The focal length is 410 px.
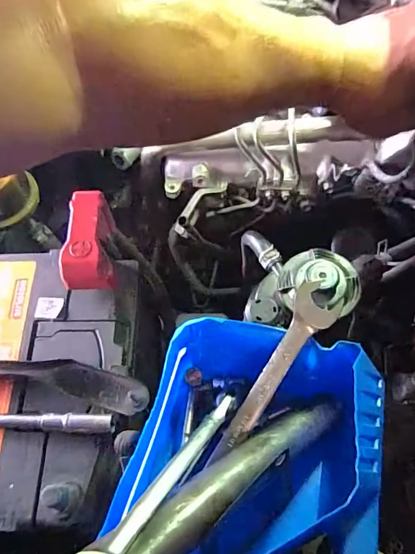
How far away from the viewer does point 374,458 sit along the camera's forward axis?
0.803ft

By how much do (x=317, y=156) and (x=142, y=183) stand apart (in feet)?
0.88

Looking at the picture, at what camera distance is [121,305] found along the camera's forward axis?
15.04 inches

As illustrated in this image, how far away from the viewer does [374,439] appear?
0.25 metres

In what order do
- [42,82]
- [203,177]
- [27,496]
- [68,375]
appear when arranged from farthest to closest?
1. [203,177]
2. [68,375]
3. [27,496]
4. [42,82]

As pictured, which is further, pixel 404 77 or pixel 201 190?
pixel 201 190

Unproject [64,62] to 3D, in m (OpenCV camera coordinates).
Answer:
(-0.079, -0.114, 0.255)

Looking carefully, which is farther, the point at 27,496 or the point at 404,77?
the point at 404,77

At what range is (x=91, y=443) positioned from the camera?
323mm

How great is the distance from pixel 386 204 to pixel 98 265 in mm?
380

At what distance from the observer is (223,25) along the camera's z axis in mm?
307

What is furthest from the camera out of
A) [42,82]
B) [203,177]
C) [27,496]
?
[203,177]

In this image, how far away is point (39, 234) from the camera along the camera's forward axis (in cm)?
52.1

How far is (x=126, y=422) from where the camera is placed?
1.061 feet

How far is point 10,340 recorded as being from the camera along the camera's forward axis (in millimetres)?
375

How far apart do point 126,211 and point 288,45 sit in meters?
0.40

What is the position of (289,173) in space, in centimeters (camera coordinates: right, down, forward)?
(9.8, -11.7, 52.4)

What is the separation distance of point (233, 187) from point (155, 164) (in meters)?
0.16

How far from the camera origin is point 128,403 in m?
0.33

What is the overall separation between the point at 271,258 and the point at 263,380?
0.452ft

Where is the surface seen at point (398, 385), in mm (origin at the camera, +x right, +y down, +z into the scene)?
(180, 104, 379)

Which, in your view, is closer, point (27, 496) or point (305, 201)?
point (27, 496)

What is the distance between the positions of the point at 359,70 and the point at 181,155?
0.24m
